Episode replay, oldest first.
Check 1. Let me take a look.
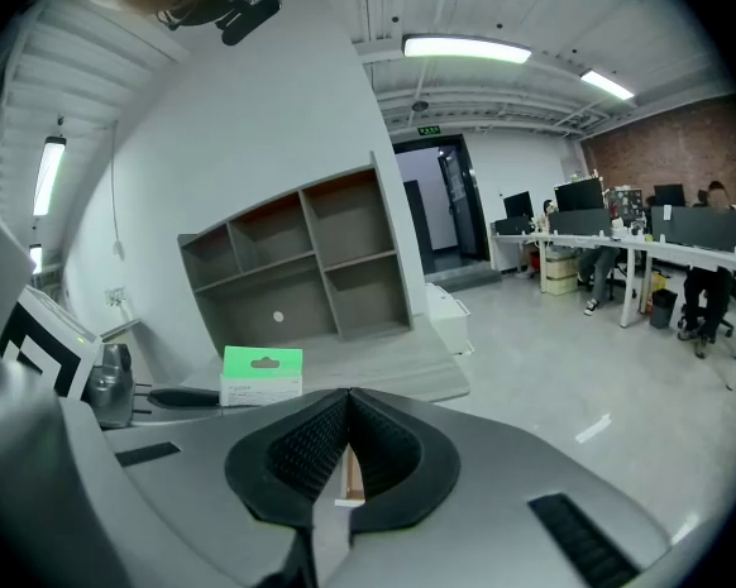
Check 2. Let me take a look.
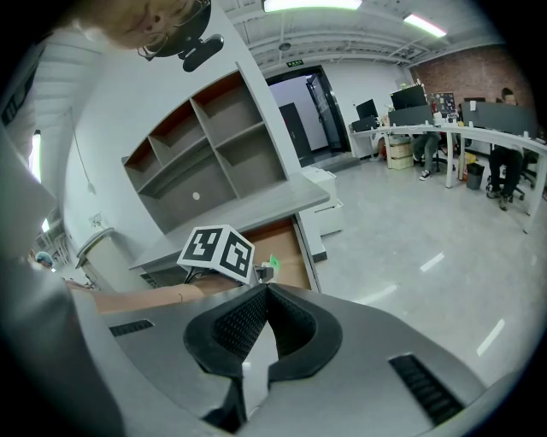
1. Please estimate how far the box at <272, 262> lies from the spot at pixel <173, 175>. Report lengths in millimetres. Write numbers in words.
seven hundred sixty-one millimetres
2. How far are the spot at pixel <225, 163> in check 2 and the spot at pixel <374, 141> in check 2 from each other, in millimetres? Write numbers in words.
three thousand six hundred forty-two millimetres
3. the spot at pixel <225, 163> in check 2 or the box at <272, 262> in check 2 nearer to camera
the box at <272, 262> in check 2
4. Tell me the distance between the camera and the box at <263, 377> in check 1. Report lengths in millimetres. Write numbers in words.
one hundred thirty-seven millimetres
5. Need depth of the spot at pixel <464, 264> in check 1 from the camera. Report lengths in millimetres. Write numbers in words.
three thousand two hundred seventy-three millimetres
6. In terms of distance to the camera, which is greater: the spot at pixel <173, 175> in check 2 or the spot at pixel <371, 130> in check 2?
the spot at pixel <371, 130> in check 2
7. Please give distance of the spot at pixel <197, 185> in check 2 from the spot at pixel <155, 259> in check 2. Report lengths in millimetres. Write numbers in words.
four hundred sixty-one millimetres
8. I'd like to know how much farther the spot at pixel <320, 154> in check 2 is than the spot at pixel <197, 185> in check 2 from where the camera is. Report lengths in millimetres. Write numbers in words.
two thousand six hundred ninety-eight millimetres
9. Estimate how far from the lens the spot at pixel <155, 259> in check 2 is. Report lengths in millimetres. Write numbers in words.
four hundred six millimetres
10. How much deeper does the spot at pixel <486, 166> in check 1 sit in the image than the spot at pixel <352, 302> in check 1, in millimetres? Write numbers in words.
one thousand nine hundred four millimetres
